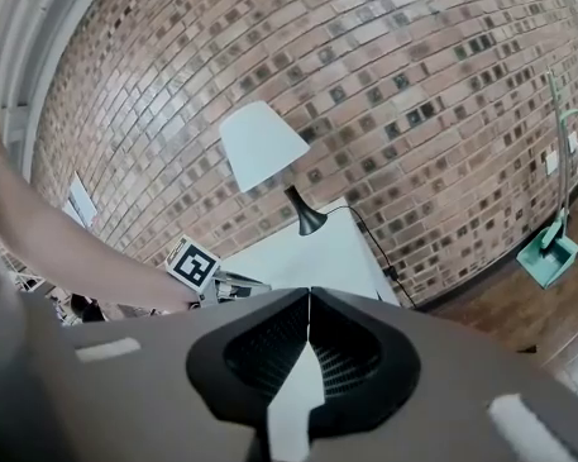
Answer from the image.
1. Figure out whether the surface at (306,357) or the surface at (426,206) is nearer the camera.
the surface at (306,357)
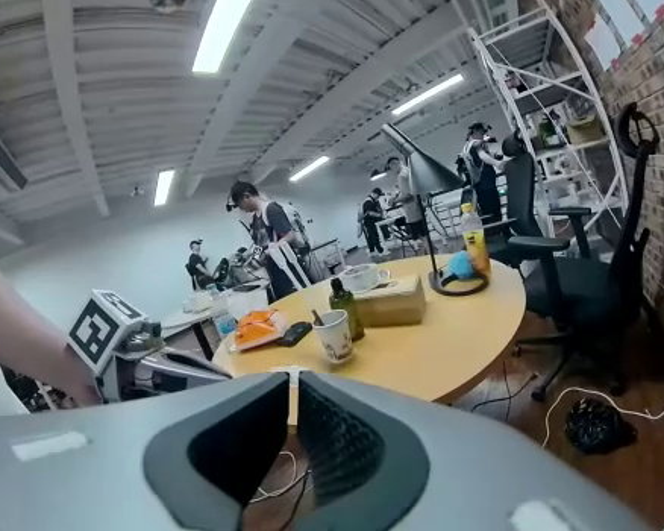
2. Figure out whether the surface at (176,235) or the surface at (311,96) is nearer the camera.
the surface at (311,96)
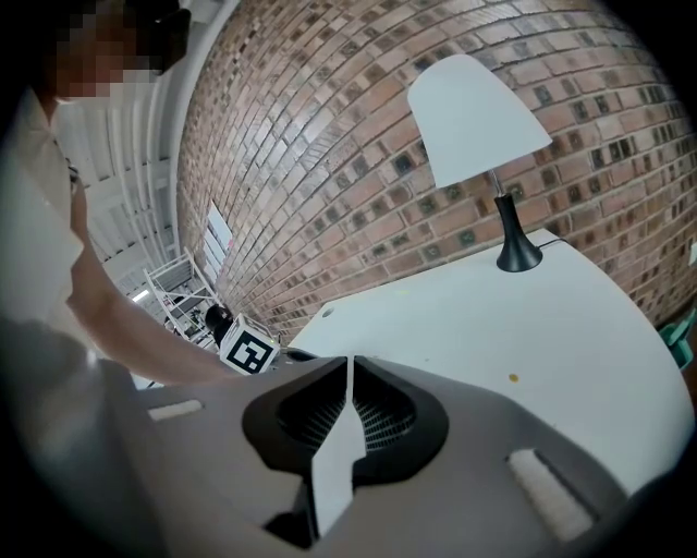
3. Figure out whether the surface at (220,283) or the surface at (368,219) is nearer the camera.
the surface at (368,219)
